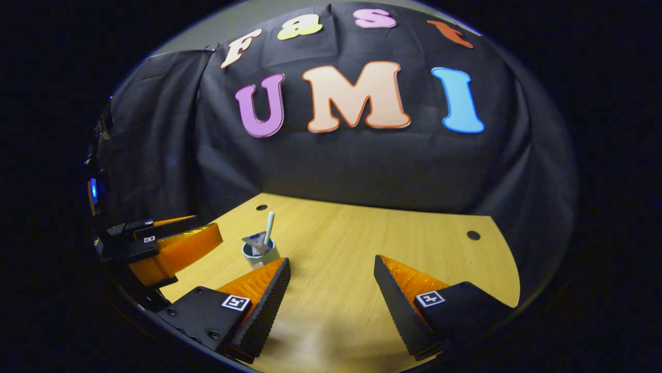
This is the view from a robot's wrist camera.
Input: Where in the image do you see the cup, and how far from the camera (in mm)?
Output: (257,254), 284 millimetres
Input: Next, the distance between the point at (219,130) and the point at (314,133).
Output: 492 millimetres
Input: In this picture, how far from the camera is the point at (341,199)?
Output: 680 millimetres
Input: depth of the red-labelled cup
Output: Not in this picture
